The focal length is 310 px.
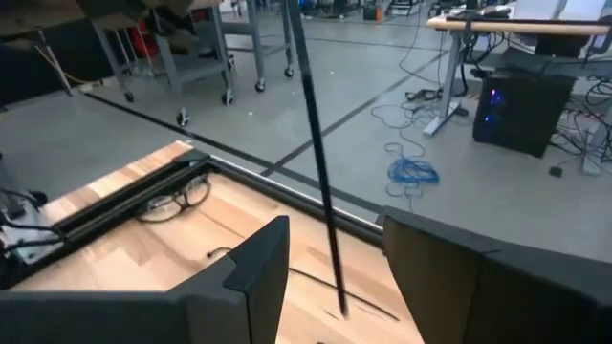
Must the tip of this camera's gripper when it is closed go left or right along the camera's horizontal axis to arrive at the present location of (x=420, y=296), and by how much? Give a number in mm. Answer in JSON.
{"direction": "right", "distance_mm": 19}

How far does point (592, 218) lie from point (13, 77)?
5.258 meters

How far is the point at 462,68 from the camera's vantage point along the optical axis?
2.565 meters

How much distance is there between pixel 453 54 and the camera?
2.253 meters

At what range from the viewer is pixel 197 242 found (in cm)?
49.6

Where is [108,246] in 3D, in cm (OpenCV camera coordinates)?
(-32.4, 11.7, 50.0)

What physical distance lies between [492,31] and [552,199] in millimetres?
1059

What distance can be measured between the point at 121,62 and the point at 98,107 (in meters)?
0.693

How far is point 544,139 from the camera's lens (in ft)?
6.871

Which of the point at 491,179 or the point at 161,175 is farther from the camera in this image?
the point at 491,179

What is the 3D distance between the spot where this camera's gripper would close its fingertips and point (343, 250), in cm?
36.8

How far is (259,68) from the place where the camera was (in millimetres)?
3472

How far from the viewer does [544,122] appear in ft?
6.715

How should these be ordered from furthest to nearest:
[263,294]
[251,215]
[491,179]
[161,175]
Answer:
[491,179], [161,175], [251,215], [263,294]

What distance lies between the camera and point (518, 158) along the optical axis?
7.065 ft

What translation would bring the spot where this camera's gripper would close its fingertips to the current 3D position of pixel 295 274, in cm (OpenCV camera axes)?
(-2.6, 12.2, 32.3)

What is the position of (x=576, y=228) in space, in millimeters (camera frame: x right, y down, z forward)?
(1406, 285, 1602)

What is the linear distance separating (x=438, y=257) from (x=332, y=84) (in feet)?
11.961

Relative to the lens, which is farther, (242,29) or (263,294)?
(242,29)

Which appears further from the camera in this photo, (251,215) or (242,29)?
(242,29)

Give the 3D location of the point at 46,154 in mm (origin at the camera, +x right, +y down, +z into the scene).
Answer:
(-2194, -168, 2578)

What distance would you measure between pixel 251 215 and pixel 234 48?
133.97 inches

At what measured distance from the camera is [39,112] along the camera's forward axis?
3.353m

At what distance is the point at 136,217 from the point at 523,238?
1.759 m

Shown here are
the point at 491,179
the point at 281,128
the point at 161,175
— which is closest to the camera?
the point at 161,175

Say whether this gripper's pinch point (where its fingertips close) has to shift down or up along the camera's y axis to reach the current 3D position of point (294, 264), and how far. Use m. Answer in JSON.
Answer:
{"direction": "down", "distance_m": 0.112}

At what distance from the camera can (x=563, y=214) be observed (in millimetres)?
1697
